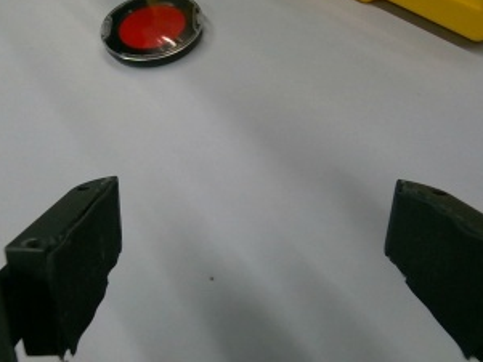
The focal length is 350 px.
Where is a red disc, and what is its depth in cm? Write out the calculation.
Position in the image: (153, 26)
Edge pixels: (121, 27), (185, 27)
Apparent size = 185 - 121 = 64 px
Actual size ≈ 4.0 cm
Depth = focal length · actual size / apparent size = 350 · 4.0 / 64 = 21.9 cm
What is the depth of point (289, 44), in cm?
19.9
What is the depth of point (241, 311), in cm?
12.6
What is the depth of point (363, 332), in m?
0.119
